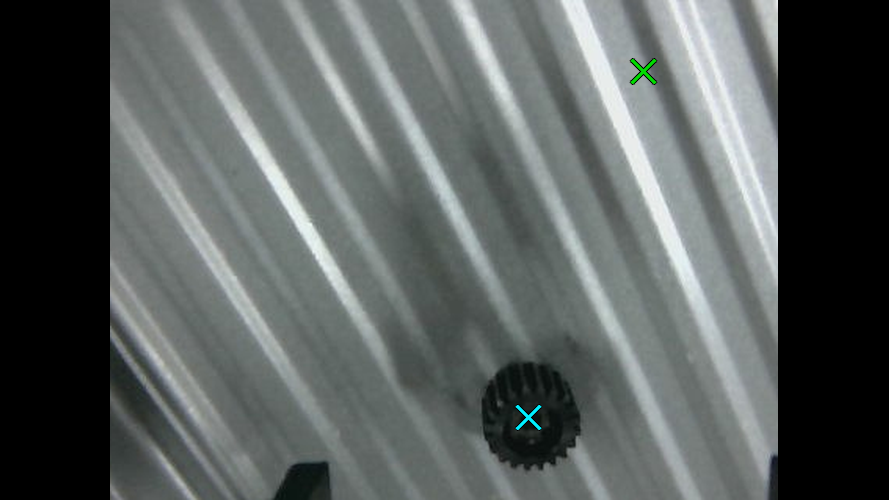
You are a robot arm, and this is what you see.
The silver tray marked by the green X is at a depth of 15.2cm.
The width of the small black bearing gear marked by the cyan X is 2.2cm.
